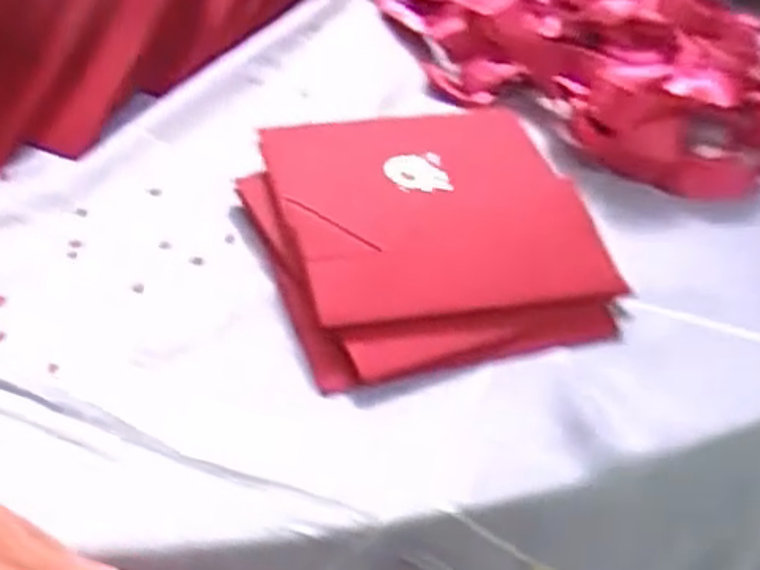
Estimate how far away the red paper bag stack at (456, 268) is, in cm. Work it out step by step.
Opposite edges: (270, 266), (586, 206)
True span: about 14.6 cm
Span in pixels = sqrt((586 - 270)^2 + (266 - 206)^2) = 322 px
Focal length: about 910 px
Distance from the camera = focal length * true span / span in pixels = 910 * 14.6 / 322 = 41.3 cm
